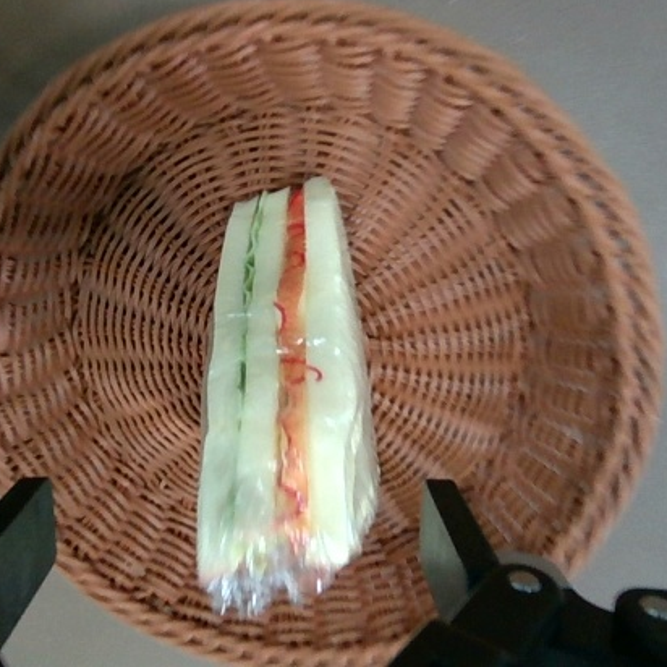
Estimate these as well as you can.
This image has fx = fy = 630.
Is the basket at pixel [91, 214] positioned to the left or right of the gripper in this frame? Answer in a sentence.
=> For alignment with the basket, the direction of travel is left.
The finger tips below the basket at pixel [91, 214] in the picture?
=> Yes.
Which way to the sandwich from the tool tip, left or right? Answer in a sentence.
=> Relative to my fingers, the sandwich is on my right.
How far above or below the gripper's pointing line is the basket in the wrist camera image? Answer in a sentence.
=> In the gripper's frame, the basket sits relative to its pointing line, up or down, at 64 millimetres up.
